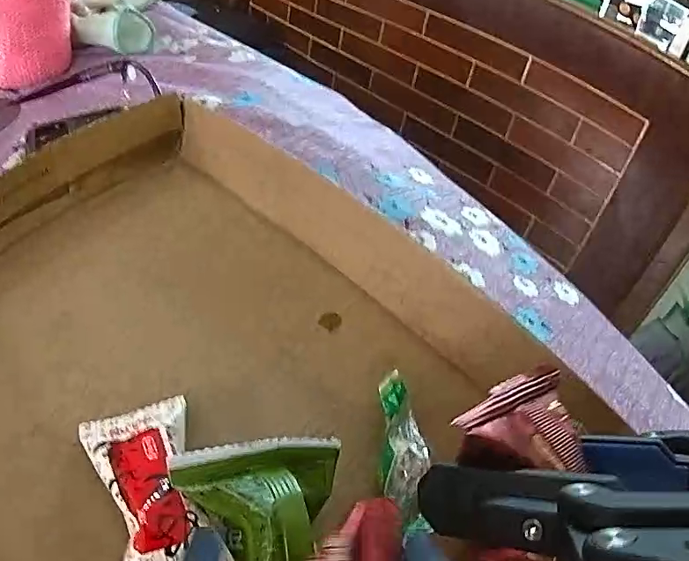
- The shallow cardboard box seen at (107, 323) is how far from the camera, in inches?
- About 8.2 inches.
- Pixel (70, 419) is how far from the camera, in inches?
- About 7.0 inches.
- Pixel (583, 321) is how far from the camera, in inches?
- About 11.2 inches.
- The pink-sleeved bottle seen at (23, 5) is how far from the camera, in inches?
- About 13.4 inches.
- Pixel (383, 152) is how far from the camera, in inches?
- About 14.0 inches.
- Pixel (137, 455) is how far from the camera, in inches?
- About 6.1 inches.
